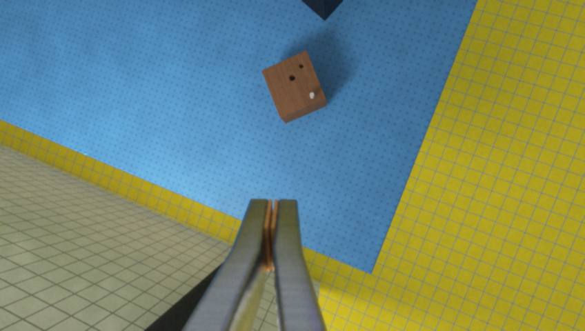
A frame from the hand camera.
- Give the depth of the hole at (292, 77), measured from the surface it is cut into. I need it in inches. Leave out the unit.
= 0.3
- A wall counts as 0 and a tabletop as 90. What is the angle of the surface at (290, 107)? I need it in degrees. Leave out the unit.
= 90
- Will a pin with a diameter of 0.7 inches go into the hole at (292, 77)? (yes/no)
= no
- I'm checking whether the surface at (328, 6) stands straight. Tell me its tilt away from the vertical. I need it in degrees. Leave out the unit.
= 0
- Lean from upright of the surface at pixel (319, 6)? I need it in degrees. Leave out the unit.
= 0
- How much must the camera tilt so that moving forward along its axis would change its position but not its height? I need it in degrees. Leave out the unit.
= 82
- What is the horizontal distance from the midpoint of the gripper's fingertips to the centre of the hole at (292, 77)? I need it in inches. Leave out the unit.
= 5.5
